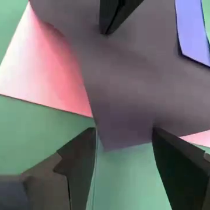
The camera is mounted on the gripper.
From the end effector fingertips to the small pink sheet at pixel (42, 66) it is 7.5 cm.
